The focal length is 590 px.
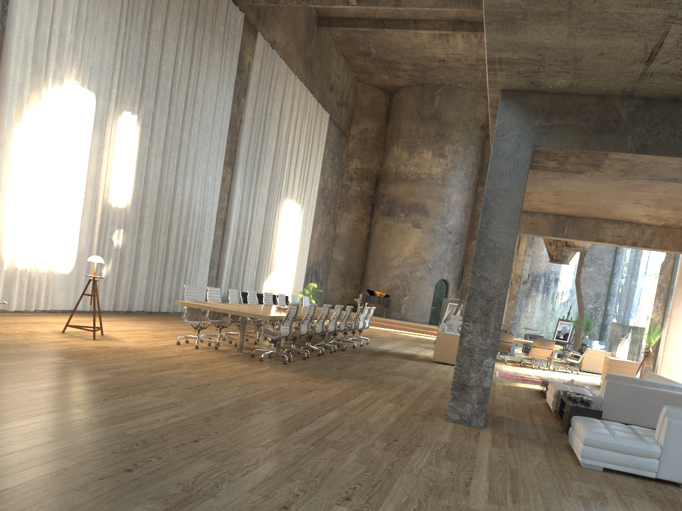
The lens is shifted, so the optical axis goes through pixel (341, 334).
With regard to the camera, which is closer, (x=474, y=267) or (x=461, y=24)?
(x=474, y=267)

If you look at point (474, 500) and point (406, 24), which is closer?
point (474, 500)

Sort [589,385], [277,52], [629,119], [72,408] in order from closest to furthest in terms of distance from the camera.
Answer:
[72,408] → [629,119] → [589,385] → [277,52]

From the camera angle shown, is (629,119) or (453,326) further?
(453,326)

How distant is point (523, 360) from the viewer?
61.8ft

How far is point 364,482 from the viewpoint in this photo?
420 centimetres

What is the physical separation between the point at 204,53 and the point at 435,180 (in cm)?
1493

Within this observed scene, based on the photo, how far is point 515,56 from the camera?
18.8 ft

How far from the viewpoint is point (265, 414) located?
580cm

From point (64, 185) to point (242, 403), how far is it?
7.60 metres

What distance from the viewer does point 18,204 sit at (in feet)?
33.8

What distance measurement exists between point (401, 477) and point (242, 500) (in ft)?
4.62

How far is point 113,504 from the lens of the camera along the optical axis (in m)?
3.17

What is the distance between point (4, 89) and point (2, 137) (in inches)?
30.4

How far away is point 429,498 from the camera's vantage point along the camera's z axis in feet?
13.4

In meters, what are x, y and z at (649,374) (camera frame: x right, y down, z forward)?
(5.57, 0.72, 10.57)

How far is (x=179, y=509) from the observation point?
3.24m

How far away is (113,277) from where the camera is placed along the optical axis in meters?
13.1

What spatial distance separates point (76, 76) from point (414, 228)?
19.0 meters

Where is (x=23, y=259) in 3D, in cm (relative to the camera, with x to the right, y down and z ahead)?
(-575, -136, 1061)

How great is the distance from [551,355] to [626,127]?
11.0 meters

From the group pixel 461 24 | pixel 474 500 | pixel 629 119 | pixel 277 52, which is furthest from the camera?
pixel 461 24

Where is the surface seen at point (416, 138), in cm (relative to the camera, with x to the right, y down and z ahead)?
(360, -937, 2787)
